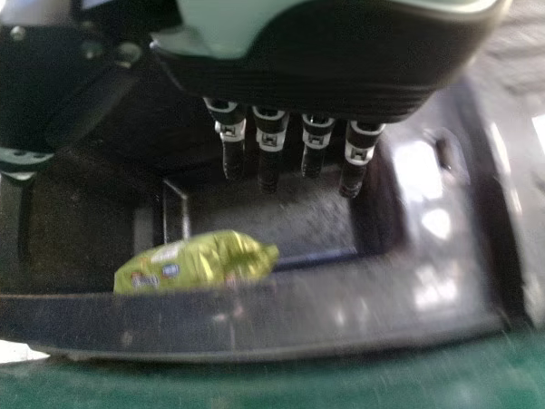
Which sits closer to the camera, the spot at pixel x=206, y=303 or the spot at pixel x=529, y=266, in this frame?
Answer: spot at pixel x=529, y=266
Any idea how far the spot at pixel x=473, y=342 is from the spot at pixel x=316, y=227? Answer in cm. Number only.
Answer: 31.5
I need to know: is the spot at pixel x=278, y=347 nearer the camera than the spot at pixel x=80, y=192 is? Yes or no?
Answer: Yes.
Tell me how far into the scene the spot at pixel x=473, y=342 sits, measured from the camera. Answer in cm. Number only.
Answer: 11.9
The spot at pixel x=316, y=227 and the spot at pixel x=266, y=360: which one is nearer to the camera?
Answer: spot at pixel x=266, y=360
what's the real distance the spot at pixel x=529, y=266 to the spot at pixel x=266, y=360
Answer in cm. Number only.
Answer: 11.9
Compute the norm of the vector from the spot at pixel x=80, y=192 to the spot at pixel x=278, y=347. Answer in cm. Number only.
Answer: 30.4
